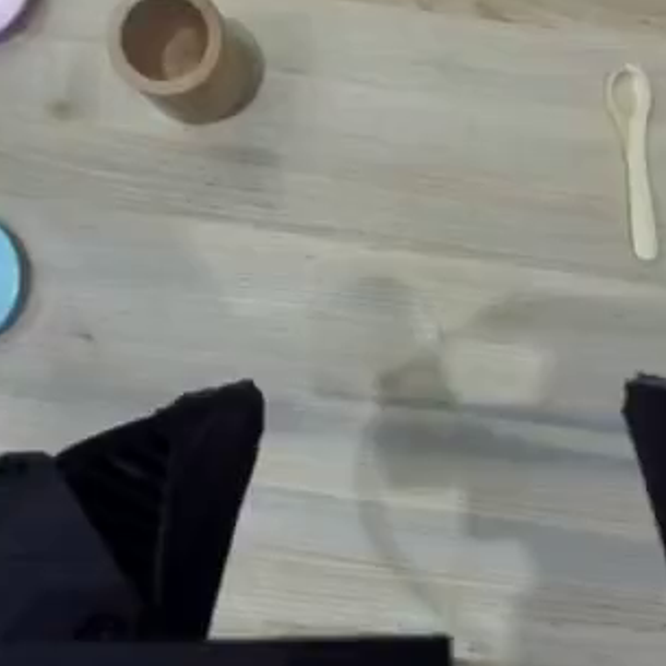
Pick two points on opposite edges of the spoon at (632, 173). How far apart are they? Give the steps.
True span ≈ 11.0 cm
Opposite edges: (627, 64), (636, 256)
Span in pixels = sqrt((636 - 627)^2 + (256 - 64)^2) = 192 px
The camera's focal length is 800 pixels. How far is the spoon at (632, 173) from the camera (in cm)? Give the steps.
Depth = focal length * true span / span in pixels = 800 * 11.0 / 192 = 45.8 cm
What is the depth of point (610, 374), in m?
0.461
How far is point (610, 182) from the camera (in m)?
0.459
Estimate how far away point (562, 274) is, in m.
0.460
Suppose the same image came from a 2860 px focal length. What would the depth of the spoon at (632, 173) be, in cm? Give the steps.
Depth = focal length * true span / span in pixels = 2860 * 11.0 / 192 = 163.9 cm
